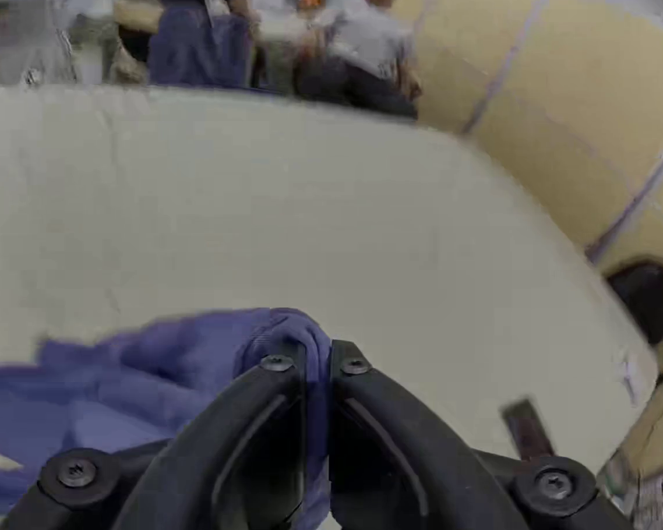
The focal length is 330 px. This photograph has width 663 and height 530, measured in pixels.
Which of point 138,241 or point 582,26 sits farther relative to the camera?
point 582,26

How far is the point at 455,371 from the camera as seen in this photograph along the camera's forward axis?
484 mm

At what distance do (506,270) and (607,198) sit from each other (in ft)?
2.688

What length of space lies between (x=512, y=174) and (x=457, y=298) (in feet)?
3.894

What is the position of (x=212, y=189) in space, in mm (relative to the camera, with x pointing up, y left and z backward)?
(135, 223, -580)

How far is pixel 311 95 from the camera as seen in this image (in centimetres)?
125.2

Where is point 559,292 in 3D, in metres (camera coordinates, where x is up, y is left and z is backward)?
(-0.093, -0.557, -0.702)

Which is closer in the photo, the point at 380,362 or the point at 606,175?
the point at 380,362

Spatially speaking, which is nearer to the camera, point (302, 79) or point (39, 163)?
point (39, 163)

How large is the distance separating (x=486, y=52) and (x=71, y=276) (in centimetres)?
205.6

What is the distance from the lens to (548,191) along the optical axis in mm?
1273

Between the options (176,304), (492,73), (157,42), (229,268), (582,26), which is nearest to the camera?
(176,304)

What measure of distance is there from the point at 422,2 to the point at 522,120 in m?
1.431

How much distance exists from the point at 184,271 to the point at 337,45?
1.375 metres

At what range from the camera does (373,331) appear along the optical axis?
493 millimetres

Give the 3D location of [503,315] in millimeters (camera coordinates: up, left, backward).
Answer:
(-110, -331, -594)

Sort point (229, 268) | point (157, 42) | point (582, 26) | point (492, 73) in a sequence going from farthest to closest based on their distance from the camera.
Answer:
point (492, 73) → point (582, 26) → point (157, 42) → point (229, 268)

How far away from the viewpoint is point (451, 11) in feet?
5.450

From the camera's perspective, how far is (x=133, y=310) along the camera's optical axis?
388mm

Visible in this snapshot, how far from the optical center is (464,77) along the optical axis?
1.649 metres

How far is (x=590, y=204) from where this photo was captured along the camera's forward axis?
43.01 inches

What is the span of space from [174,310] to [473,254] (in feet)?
1.970

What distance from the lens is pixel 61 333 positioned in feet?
1.070
